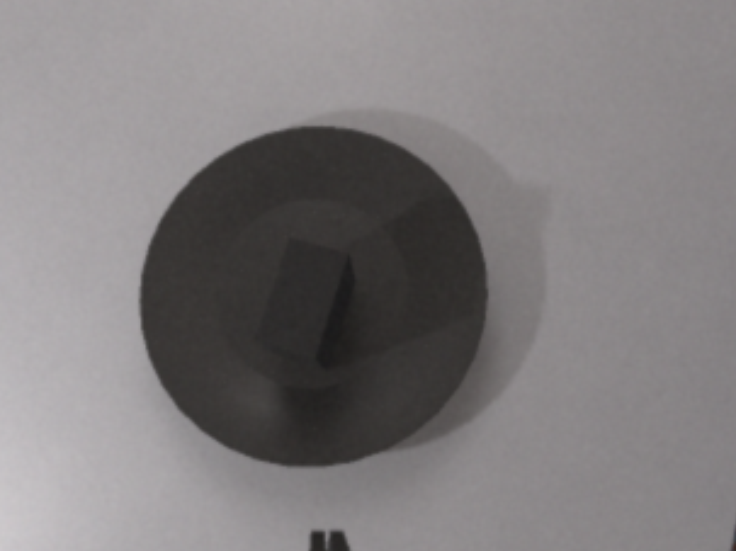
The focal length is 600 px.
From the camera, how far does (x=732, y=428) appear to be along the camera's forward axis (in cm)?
44.1

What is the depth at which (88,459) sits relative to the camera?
17.50 inches

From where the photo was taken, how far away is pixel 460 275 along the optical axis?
455mm

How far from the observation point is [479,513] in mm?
430

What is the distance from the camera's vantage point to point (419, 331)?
455 mm

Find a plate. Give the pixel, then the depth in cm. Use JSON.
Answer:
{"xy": [385, 319], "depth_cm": 46.3}

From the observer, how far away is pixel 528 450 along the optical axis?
1.443 ft
